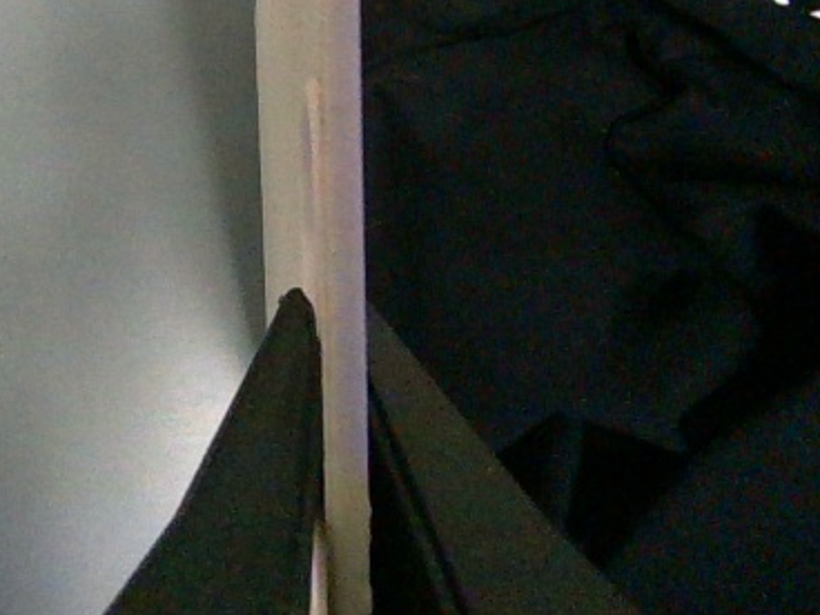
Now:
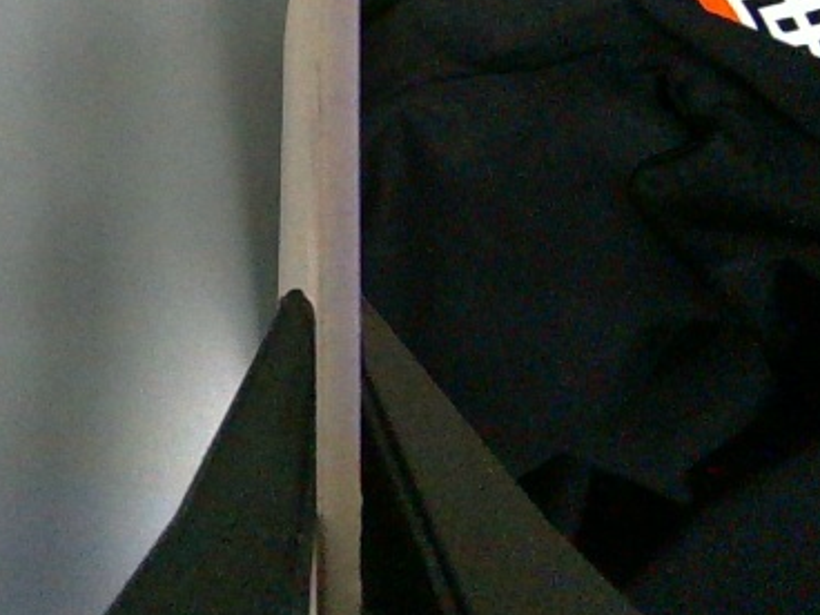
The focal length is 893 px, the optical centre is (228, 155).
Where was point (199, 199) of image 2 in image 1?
[168, 201]
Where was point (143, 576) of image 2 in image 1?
on the gripper
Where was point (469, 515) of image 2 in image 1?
on the gripper
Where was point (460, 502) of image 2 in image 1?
on the gripper
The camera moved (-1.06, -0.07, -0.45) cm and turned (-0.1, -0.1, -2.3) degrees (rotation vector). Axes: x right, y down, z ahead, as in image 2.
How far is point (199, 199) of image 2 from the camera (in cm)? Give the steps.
Match in image 1: (168, 201)
Lens distortion: small
Without the rotation = (168, 201) rotated by (0.1, 0.1, 2.3) degrees = (168, 197)
Parallax in x = 168 - 199 = -31 px
Pixels from centre = 168 - 228 = -60 px
Depth = (focal length * move right - pixels from centre * move ahead) / parallax = (893 * (-1.06) - (-60) * (-0.45)) / (-31) = (-946.58 - 27) / (-31) = -973.58 / (-31) = 31.4 cm
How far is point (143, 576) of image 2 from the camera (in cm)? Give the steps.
Match in image 1: it moves with the camera, so can't triangulate
Estimated depth ≈ 6.2 cm
